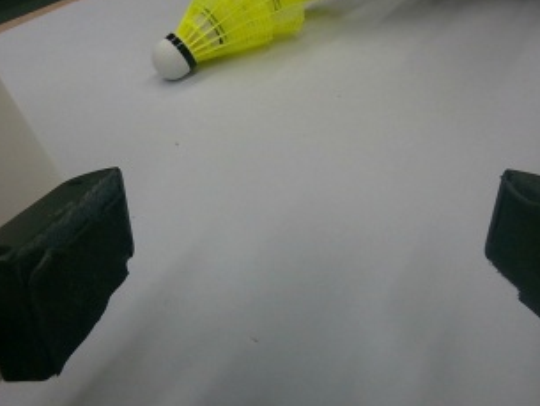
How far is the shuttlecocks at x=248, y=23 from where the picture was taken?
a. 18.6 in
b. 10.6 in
b.
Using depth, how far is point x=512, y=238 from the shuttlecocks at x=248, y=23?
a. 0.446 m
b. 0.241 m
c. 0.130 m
b.
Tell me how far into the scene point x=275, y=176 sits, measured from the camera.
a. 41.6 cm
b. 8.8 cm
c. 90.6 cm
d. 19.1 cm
d.
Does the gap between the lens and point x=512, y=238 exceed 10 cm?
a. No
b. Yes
a.
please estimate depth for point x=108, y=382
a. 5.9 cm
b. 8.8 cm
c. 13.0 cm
c.
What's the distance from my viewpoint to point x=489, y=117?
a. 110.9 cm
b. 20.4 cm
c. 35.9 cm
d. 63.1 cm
b.
